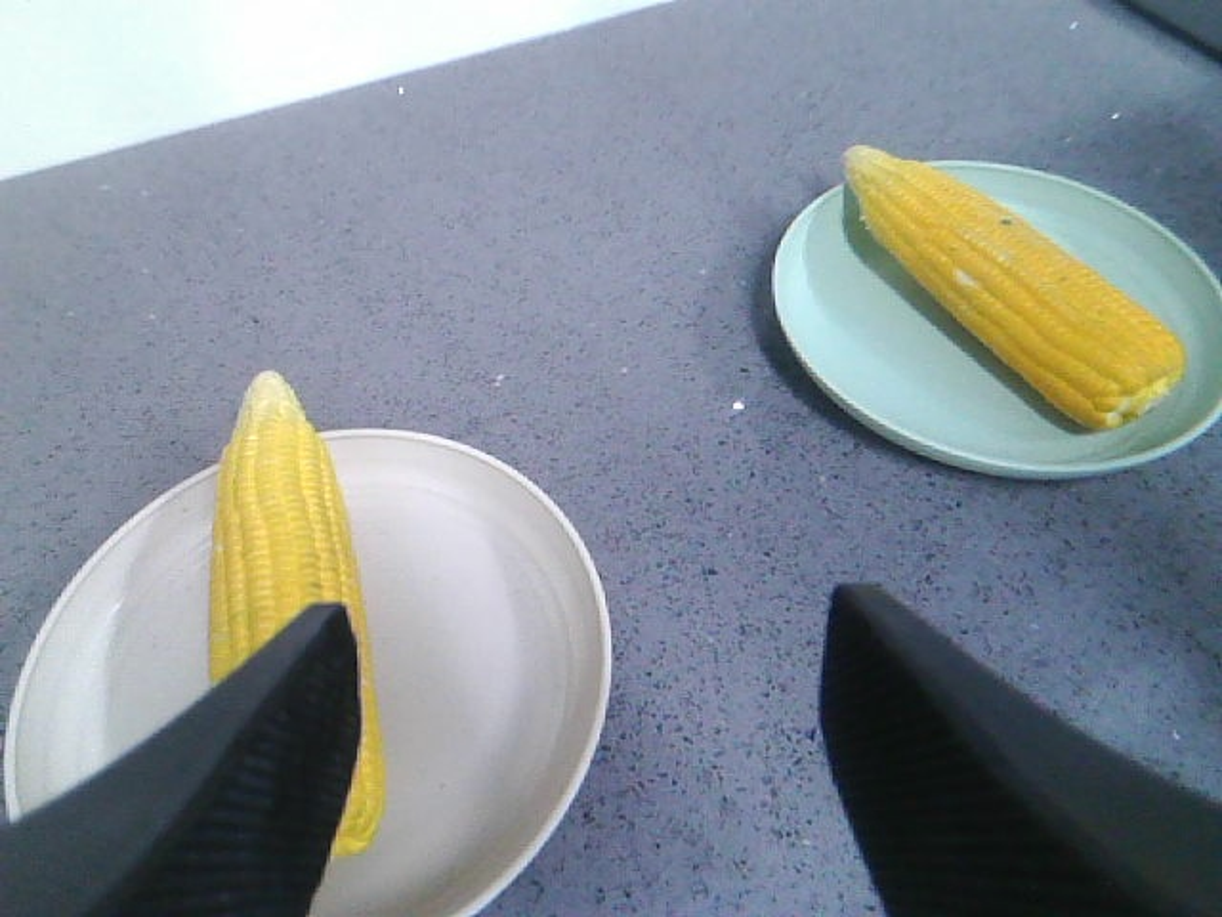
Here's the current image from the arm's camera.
At its longest, the cob at (x=1089, y=348) measures roughly 17 centimeters.
For the cob at (x=1089, y=348), the width is 5 centimeters.
The range from the camera to the cob at (x=1089, y=348) is 38 centimeters.
